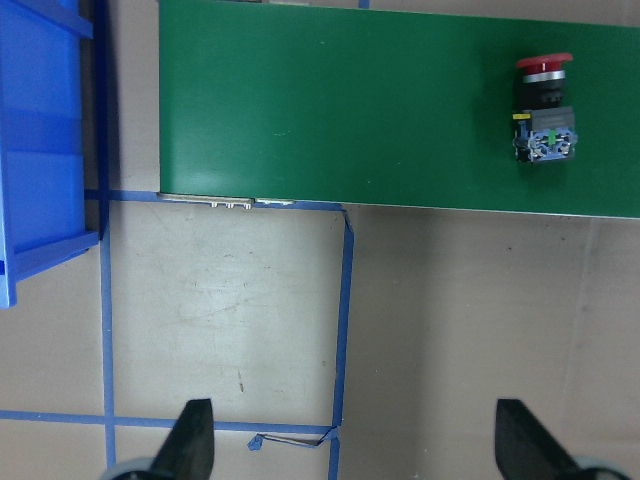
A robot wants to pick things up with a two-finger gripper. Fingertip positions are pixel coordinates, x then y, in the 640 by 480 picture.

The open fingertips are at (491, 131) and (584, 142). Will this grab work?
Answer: Yes

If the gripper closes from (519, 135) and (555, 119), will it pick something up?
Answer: No

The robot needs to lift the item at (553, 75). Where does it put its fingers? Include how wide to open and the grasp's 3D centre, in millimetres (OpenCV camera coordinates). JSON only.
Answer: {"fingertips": [[549, 166], [550, 49]], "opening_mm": 90, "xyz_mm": [180, -105, 366]}

